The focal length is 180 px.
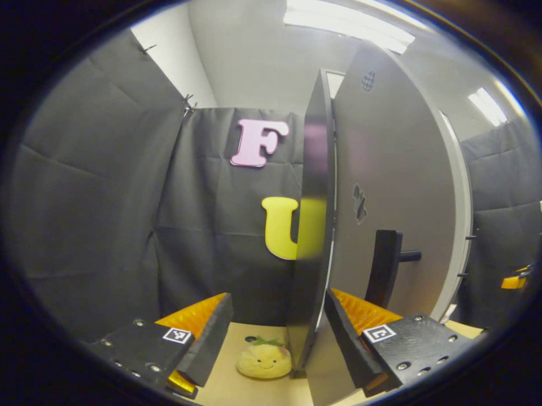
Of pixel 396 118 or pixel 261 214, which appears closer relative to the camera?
pixel 396 118

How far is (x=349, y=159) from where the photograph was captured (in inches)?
11.83

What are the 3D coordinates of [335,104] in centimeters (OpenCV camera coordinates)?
(15.6, -28.0, 36.3)

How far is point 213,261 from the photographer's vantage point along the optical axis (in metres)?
0.799

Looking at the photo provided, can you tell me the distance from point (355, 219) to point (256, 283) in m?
0.717

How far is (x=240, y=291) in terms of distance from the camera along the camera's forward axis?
797mm

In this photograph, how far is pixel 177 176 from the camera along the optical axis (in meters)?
0.842

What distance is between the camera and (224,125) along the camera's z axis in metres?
0.944

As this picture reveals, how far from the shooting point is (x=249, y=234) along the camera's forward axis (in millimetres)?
838

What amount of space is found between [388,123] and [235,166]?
79.9 cm

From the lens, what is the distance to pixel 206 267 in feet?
2.584

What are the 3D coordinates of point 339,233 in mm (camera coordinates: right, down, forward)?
(128, 66, 318)

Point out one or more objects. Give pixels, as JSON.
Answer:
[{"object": "yellow plush toy", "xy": [263, 360]}, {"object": "dark handle", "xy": [385, 268]}]

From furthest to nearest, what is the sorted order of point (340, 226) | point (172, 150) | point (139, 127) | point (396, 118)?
point (172, 150), point (139, 127), point (340, 226), point (396, 118)

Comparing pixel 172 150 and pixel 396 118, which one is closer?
pixel 396 118

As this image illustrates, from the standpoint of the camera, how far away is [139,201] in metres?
0.638

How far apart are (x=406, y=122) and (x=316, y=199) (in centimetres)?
29.2

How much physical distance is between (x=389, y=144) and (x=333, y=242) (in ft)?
0.756
